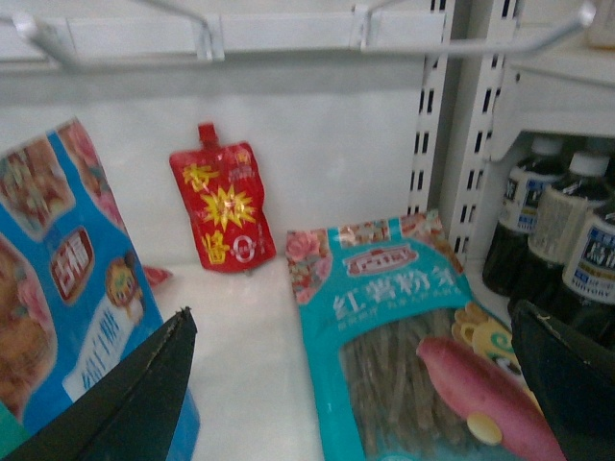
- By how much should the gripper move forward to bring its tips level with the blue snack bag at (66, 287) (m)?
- 0.073 metres
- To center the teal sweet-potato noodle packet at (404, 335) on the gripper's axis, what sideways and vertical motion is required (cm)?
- Right: 6.5 centimetres, down: 16.1 centimetres
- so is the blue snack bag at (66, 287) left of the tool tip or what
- Yes
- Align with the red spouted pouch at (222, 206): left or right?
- Left
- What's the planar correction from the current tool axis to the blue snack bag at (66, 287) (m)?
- Left: 0.128 metres, down: 0.043 metres
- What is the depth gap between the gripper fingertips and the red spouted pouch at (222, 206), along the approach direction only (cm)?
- 33.2 centimetres
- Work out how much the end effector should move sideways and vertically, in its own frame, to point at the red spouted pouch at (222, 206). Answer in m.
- Left: 0.116 metres, down: 0.123 metres
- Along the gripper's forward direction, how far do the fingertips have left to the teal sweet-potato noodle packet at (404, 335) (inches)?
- 6.3 inches
